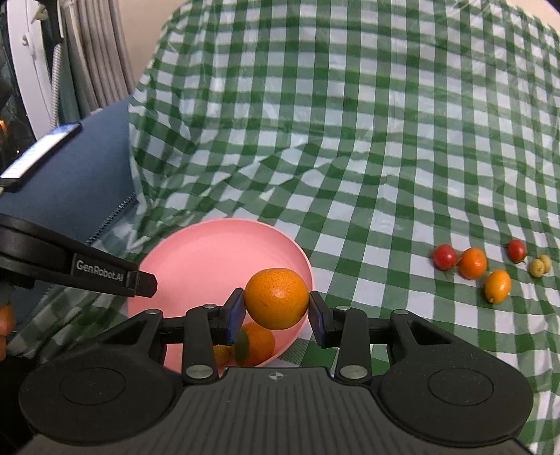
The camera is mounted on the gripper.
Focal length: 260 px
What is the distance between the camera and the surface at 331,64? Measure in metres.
Approximately 0.431 m.
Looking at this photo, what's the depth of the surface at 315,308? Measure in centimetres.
Approximately 11.7 cm.
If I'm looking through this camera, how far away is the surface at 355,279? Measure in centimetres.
Approximately 28.8 cm.
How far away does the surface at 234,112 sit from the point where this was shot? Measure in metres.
Approximately 0.489 m.
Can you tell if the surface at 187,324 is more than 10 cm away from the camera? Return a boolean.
False
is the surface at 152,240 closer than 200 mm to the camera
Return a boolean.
False
